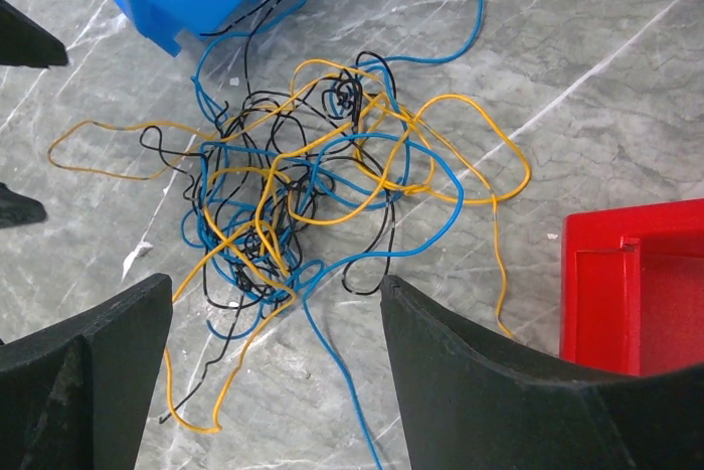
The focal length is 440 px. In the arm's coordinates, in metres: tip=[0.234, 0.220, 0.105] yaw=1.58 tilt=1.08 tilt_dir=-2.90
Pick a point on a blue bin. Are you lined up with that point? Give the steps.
Blue bin: at (165, 10)
Going straight down, the gripper lands at: (351, 288)
Gap right in the picture ≈ -0.089 m
Gap up in the picture ≈ 0.156 m
Picture right, in the arm's axes = (cos(yaw), sin(yaw)) = (cos(1.58), sin(1.58)) = (-0.009, 1.000)
Picture up, in the arm's axes = (-sin(yaw), cos(yaw)) = (-1.000, -0.009)
Move = gap right * picture right + gap up * picture up = -0.089 * (-0.009, 1.000) + 0.156 * (-1.000, -0.009) = (-0.155, -0.090) m
Target = tip + move = (0.234, 0.220) + (-0.155, -0.090) = (0.079, 0.130) m
Distance to move = sqrt((-0.155)^2 + (-0.090)^2) = 0.179 m
Lined up (within 0.02 m)? 0.179 >= 0.02, so no
